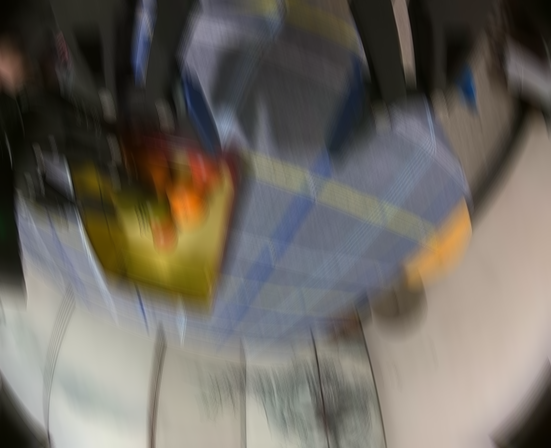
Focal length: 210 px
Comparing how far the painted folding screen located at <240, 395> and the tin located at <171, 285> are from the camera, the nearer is the tin.
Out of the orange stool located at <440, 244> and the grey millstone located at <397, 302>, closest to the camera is the orange stool.
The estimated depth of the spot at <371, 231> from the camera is 10.4 inches.
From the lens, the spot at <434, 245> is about 21.7 inches away.
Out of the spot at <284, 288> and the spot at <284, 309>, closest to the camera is the spot at <284, 288>.
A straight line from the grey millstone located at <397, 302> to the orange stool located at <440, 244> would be 36.5 inches long.
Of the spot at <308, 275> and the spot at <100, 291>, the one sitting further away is the spot at <100, 291>.
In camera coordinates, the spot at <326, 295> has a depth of 14.2 inches.
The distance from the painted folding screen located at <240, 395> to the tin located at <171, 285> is 38.4 inches.
